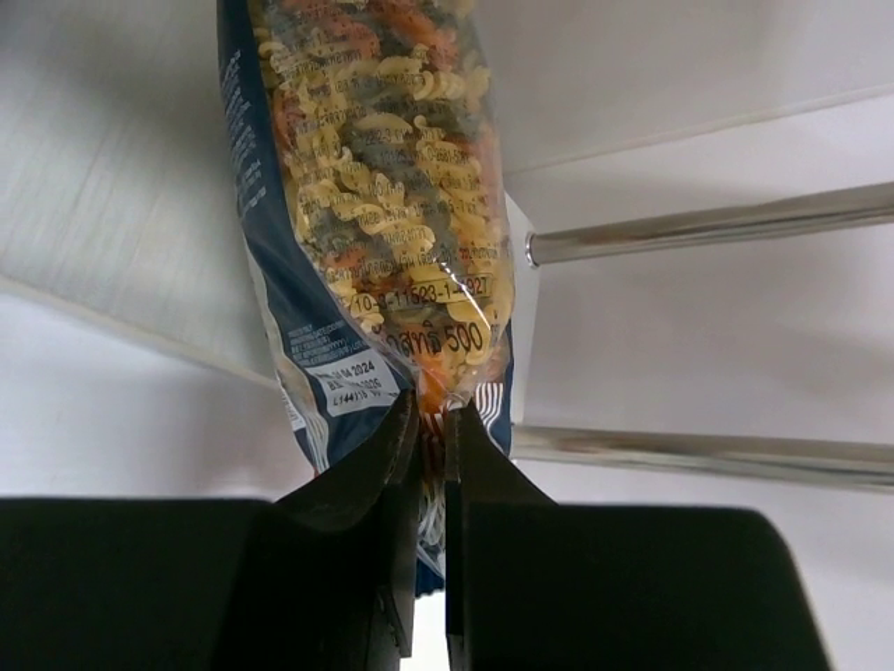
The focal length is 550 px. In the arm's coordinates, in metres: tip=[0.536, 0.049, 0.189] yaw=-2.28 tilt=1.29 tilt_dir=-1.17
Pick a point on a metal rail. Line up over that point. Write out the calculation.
Metal rail: pixel (868, 206)
Going straight down, the gripper lands at: (437, 401)
Offset right in the picture ≈ 0.280 m
Offset up in the picture ≈ 0.127 m
Picture right, in the arm's axes = (cos(yaw), sin(yaw)) = (cos(-2.28), sin(-2.28)) = (-0.651, -0.759)
Picture up, in the arm's axes = (-sin(yaw), cos(yaw)) = (0.759, -0.651)
Move = offset right × picture right + offset up × picture up = 0.280 × (-0.651, -0.759) + 0.127 × (0.759, -0.651) = (-0.086, -0.295) m
Target = tip + move = (0.536, 0.049) + (-0.086, -0.295) = (0.450, -0.246) m
Distance to move = √((-0.086)² + (-0.295)²) = 0.307 m
Lined up to begin with (within 0.02 m)? 0.307 ≥ 0.02, so no
